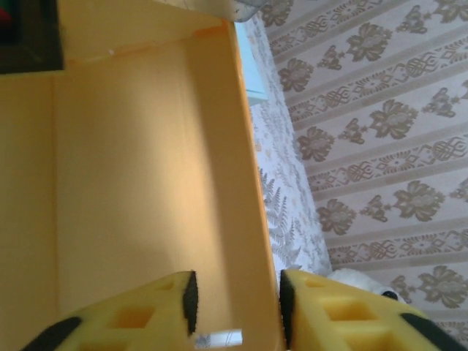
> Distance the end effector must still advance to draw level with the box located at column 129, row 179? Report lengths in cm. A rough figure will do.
Along the gripper's pointing direction, the box located at column 129, row 179 lies ahead of the fingertips by 4 cm.
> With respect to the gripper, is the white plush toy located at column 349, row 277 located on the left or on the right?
With respect to the fingers, the white plush toy located at column 349, row 277 is located on the right.
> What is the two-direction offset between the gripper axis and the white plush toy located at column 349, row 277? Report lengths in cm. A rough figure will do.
The alignment correction needed for the white plush toy located at column 349, row 277 in the end effector's frame is 16 cm to the right and 22 cm down.
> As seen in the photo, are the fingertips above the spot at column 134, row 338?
Yes.
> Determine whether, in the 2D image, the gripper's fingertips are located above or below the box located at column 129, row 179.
In the 2D image, the gripper's fingertips are below the box located at column 129, row 179.
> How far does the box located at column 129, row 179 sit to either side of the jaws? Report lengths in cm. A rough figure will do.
Relative to the jaws, the side-to-side position of the box located at column 129, row 179 is 5 cm to the left.
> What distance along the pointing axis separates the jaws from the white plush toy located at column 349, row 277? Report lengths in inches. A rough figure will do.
The along-axis distance from the fingertips to the white plush toy located at column 349, row 277 works out to 9 in.
